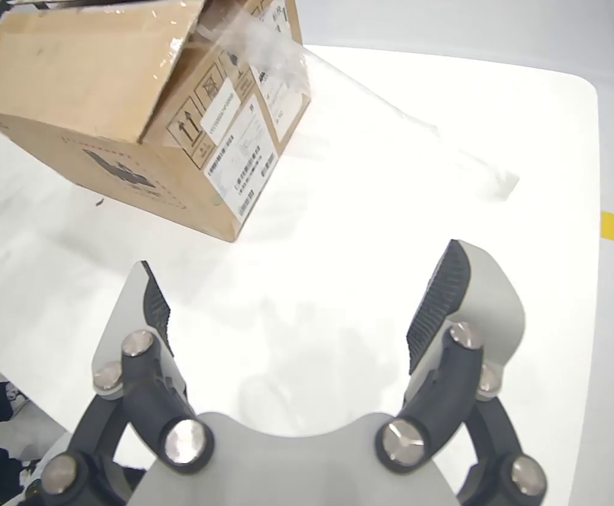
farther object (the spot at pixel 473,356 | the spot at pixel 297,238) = the spot at pixel 297,238
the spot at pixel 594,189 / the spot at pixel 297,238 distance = 12.4 inches
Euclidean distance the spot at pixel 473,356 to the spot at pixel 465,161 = 12.0 inches
